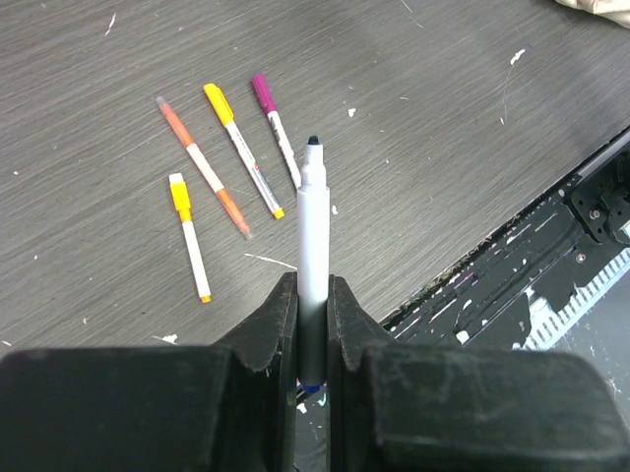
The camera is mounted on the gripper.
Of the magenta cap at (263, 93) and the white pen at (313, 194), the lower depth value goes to the white pen.
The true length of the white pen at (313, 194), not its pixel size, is 7.5 centimetres.
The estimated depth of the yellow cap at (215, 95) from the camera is 35.5 centimetres.
